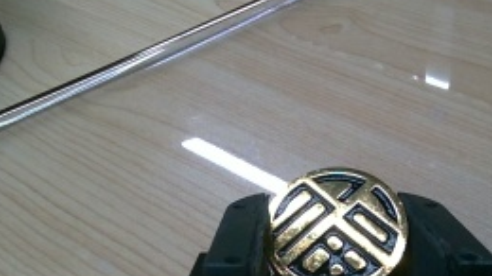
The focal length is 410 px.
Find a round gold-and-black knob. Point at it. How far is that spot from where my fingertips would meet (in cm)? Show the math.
Where the fingertips would meet: at (328, 230), depth ≈ 11.2 cm
Round gold-and-black knob: at (337, 233), depth ≈ 9.1 cm
Ahead = object depth - fingertip depth = 9.1 - 11.2 = -2.1 cm
Right of the fingertips ≈ 0.0 cm
Down from the fingertips ≈ -0.1 cm
Straight-line distance = sqrt(ahead^2 + right^2 + down^2) = sqrt((-2.1)^2 + 0.0^2 + (-0.1)^2) = 2.1 cm
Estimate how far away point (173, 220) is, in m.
0.135
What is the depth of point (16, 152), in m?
0.161
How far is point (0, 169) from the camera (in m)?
0.158
